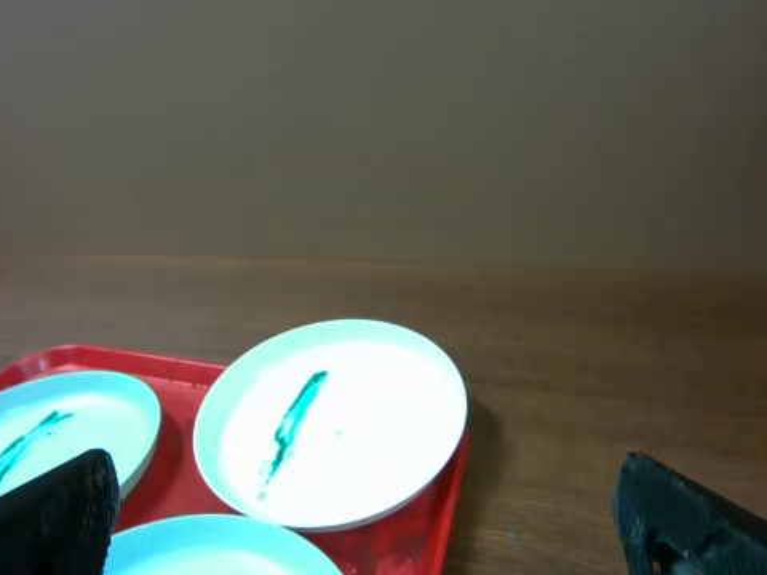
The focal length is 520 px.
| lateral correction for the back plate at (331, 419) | left |
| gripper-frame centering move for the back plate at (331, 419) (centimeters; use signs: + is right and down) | [-2.6, 16.4] |
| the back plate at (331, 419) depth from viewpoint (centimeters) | 36.1 |
